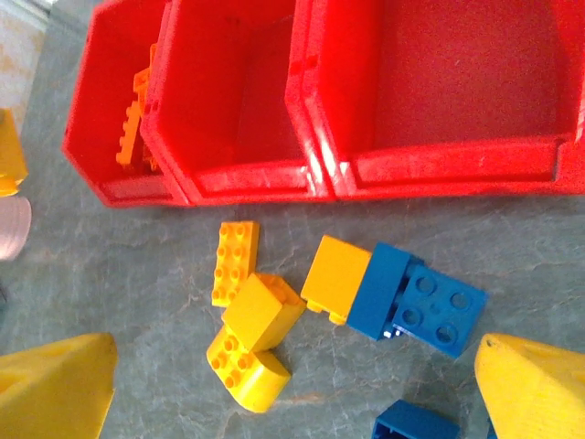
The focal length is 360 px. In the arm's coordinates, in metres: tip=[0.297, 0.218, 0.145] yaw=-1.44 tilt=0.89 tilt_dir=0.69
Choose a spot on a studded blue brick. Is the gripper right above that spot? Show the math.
Studded blue brick: pixel (440, 310)
Where the gripper would land: (402, 334)
Offset right in the picture ≈ 0.019 m
Offset up in the picture ≈ 0.012 m
Picture right, in the arm's axes = (cos(yaw), sin(yaw)) = (cos(-1.44), sin(-1.44)) = (0.130, -0.991)
Picture up, in the arm's axes = (-sin(yaw), cos(yaw)) = (0.991, 0.130)
Move = offset right * picture right + offset up * picture up = 0.019 * (0.130, -0.991) + 0.012 * (0.991, 0.130) = (0.014, -0.017) m
New position = tip + move = (0.297, 0.218) + (0.014, -0.017) = (0.311, 0.201) m
Length of the move = sqrt(0.014^2 + (-0.017)^2) = 0.022 m
Lined up (within 0.02 m)? 0.022 >= 0.02, so no
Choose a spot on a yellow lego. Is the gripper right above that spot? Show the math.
Yellow lego: pixel (340, 264)
Where the gripper would land: (402, 334)
Offset right in the picture ≈ -0.034 m
Offset up in the picture ≈ 0.037 m
Picture right, in the arm's axes = (cos(yaw), sin(yaw)) = (cos(-1.44), sin(-1.44)) = (0.130, -0.991)
Picture up, in the arm's axes = (-sin(yaw), cos(yaw)) = (0.991, 0.130)
Move = offset right * picture right + offset up * picture up = -0.034 * (0.130, -0.991) + 0.037 * (0.991, 0.130) = (0.032, 0.039) m
New position = tip + move = (0.297, 0.218) + (0.032, 0.039) = (0.329, 0.257) m
Length of the move = sqrt(0.032^2 + 0.039^2) = 0.050 m
Lined up (within 0.02 m)? 0.050 >= 0.02, so no
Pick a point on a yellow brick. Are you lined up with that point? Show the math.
Yellow brick: pixel (254, 377)
Where the gripper would land: (402, 334)
Offset right in the picture ≈ -0.102 m
Offset up in the picture ≈ -0.029 m
Picture right, in the arm's axes = (cos(yaw), sin(yaw)) = (cos(-1.44), sin(-1.44)) = (0.130, -0.991)
Picture up, in the arm's axes = (-sin(yaw), cos(yaw)) = (0.991, 0.130)
Move = offset right * picture right + offset up * picture up = -0.102 * (0.130, -0.991) + (-0.029) * (0.991, 0.130) = (-0.042, 0.097) m
New position = tip + move = (0.297, 0.218) + (-0.042, 0.097) = (0.255, 0.315) m
Length of the move = sqrt((-0.042)^2 + 0.097^2) = 0.106 m
Lined up (within 0.02 m)? 0.106 >= 0.02, so no
